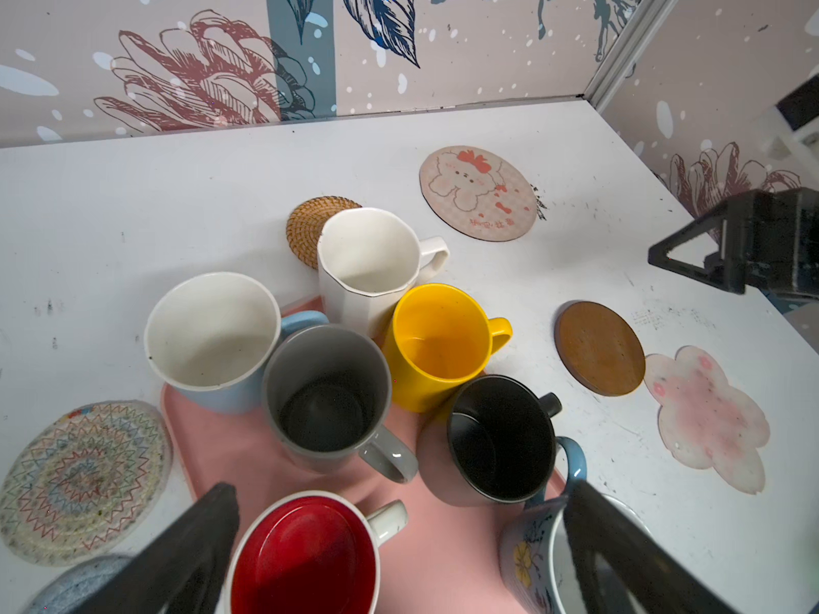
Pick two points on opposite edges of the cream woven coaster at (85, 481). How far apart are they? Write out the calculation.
Actual size ~ 10.3 cm
Edge pixels: (38, 435), (133, 529)
Size in the image = sqrt((133 - 38)**2 + (529 - 435)**2) = 134 px
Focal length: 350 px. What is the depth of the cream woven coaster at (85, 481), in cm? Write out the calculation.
Distance = focal length * actual size / size in the image = 350 * 10.3 / 134 = 26.9 cm
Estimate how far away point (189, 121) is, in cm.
48.0
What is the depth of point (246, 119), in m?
0.509
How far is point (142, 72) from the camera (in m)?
0.421
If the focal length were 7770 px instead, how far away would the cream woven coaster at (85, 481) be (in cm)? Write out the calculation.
Distance = focal length * actual size / size in the image = 7770 * 10.3 / 134 = 597.2 cm
